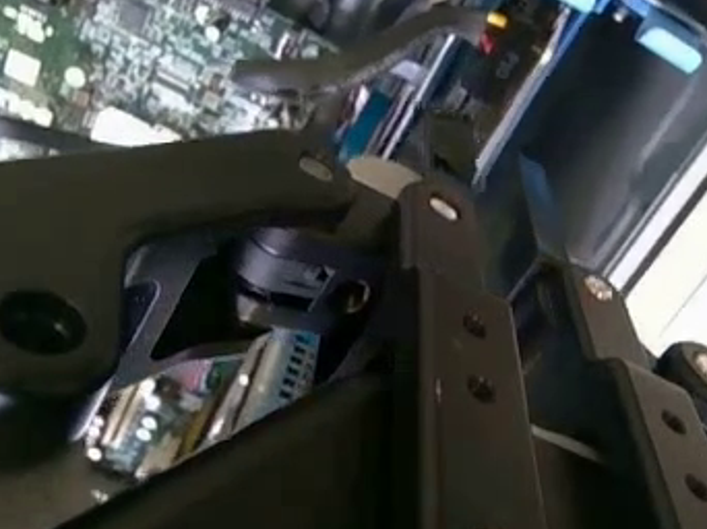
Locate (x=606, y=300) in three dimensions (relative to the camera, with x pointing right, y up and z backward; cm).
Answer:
(3.7, -0.5, -11.7)

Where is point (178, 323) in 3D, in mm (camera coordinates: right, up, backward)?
(-21, -7, -102)

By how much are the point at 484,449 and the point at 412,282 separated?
2.7 centimetres

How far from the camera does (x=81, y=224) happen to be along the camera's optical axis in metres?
0.08

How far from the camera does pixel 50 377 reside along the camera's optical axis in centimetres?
6.7

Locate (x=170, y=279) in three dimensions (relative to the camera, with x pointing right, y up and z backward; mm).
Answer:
(-20, -2, -93)

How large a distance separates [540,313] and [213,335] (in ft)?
0.15

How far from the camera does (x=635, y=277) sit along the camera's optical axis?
0.21m

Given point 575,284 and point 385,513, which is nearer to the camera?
point 385,513

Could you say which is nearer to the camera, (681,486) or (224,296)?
(681,486)

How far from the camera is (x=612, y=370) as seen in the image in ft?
0.31

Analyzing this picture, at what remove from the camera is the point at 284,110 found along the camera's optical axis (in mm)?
352

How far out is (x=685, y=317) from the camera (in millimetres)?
412

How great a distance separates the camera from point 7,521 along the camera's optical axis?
66 mm

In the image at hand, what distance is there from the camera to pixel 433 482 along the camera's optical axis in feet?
0.23

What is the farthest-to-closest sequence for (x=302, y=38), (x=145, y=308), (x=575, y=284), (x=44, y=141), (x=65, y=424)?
(x=302, y=38), (x=44, y=141), (x=575, y=284), (x=145, y=308), (x=65, y=424)

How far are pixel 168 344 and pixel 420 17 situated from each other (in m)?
0.12

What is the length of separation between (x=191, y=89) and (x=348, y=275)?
272mm

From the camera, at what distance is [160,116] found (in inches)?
14.50

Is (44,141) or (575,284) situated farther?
(44,141)

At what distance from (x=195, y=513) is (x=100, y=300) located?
0.02 m

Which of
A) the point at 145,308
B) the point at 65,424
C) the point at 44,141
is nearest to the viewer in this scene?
the point at 65,424

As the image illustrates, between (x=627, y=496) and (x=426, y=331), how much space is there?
26mm
